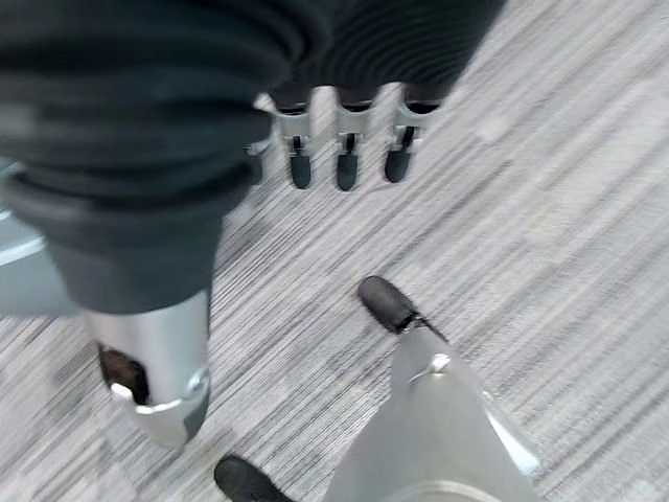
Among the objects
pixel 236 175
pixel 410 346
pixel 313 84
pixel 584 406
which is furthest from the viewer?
pixel 584 406

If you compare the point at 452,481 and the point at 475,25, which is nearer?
the point at 475,25

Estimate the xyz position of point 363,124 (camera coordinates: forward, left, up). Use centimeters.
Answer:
(16.4, -2.2, 7.1)

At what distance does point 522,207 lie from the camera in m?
0.58

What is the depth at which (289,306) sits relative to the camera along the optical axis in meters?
0.62

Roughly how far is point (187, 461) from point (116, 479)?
0.477 ft

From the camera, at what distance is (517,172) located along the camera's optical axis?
589 mm

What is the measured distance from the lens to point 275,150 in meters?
0.67

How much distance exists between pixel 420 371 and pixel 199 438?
52.2 centimetres

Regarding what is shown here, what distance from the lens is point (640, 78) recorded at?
0.57 metres

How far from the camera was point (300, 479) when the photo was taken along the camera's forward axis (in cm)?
56.9

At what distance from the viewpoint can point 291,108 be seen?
14.8 cm

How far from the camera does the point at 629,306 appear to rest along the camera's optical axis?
1.773 ft

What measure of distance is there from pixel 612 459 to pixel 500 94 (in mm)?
648

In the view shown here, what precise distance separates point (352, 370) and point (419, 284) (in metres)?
0.19

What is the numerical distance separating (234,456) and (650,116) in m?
0.94

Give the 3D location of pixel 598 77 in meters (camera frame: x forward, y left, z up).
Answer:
(0.587, -0.502, 0.339)

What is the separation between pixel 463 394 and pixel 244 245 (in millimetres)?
527

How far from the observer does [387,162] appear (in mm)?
191

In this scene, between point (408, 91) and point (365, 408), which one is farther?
point (365, 408)

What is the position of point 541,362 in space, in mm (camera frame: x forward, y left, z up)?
(550, -371, -159)

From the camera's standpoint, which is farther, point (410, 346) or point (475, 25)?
point (410, 346)

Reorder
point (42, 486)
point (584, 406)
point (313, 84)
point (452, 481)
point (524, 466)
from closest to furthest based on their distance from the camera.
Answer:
1. point (313, 84)
2. point (452, 481)
3. point (524, 466)
4. point (584, 406)
5. point (42, 486)
